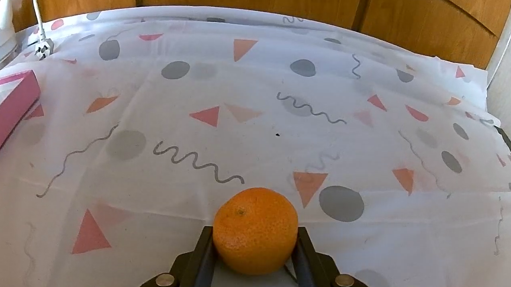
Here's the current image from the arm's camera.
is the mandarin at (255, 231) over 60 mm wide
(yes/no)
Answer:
No.
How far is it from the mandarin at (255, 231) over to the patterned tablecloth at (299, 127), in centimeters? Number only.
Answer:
12.0
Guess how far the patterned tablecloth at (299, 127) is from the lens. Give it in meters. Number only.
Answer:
0.195
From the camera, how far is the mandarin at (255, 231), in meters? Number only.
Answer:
0.097
